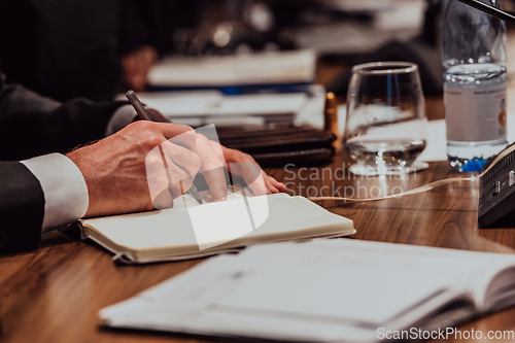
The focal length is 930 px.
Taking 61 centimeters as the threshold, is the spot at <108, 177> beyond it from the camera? yes
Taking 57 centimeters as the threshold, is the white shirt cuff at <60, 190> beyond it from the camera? yes
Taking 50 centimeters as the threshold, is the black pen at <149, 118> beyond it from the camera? yes
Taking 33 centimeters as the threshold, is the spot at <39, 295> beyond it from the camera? yes
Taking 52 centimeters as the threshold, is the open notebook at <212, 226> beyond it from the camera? yes
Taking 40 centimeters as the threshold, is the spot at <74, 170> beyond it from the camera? yes
